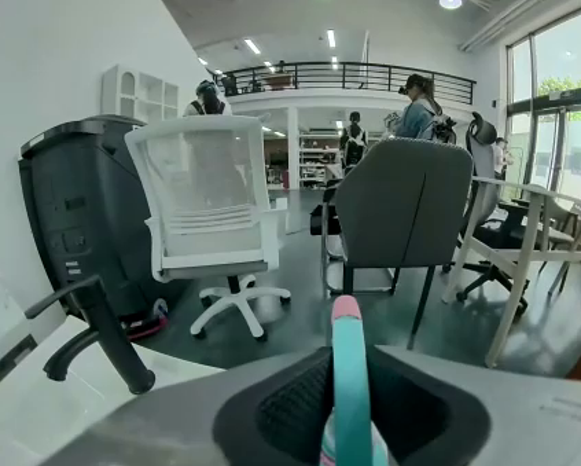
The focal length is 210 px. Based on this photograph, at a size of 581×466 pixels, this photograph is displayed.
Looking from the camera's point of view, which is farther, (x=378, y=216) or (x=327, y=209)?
(x=327, y=209)

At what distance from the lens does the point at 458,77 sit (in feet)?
10.58

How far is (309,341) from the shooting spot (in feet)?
2.74

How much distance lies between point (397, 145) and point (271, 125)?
5.79m

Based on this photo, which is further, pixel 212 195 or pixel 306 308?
pixel 306 308

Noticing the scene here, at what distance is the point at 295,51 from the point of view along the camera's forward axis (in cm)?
464.0

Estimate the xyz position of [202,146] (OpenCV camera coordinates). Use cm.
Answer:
(-27.0, -25.7, 60.2)

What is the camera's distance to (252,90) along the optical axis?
4.98 m

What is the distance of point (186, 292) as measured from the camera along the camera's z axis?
125.3cm

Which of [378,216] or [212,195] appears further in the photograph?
[212,195]

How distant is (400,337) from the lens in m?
0.79

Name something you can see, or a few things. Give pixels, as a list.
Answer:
- spray bottle (350,393)

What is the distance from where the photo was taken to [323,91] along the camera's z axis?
4271 mm

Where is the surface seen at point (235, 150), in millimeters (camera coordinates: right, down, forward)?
(-172, -249, 619)

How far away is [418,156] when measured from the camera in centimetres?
42.7

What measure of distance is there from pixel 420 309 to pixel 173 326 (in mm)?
1172

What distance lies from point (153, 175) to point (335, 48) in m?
6.24

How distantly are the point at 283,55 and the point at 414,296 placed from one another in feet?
21.43
